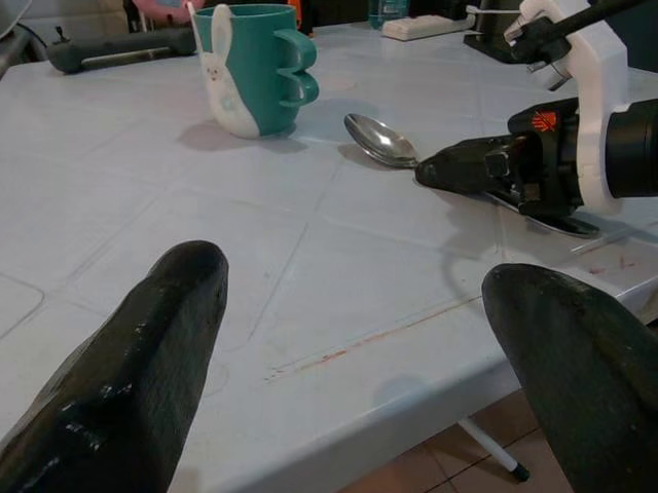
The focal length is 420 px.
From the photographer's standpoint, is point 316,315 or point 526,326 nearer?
point 526,326

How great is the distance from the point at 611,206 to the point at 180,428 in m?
0.220

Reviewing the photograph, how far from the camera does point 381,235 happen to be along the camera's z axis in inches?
9.79

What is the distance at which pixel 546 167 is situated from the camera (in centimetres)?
21.8

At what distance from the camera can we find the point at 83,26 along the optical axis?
828mm

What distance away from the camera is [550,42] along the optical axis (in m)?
0.191

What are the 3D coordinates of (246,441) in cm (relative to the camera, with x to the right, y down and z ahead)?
(-3.1, 7.1, 15.2)

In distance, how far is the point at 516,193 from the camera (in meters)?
0.248

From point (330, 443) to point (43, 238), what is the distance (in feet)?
0.708

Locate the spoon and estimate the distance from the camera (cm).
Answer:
[380, 140], 31.7 cm

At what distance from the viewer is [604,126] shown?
0.195 m

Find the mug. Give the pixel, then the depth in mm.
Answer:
(252,67), 309 mm

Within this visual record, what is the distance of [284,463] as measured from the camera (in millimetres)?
149

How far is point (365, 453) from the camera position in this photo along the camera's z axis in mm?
166

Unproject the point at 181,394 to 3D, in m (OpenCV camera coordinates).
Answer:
(-0.027, 0.026, 0.074)

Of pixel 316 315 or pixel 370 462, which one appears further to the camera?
pixel 316 315

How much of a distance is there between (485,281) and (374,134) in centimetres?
23.3

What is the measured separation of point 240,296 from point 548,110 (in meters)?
0.182

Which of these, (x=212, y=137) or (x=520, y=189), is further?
(x=212, y=137)
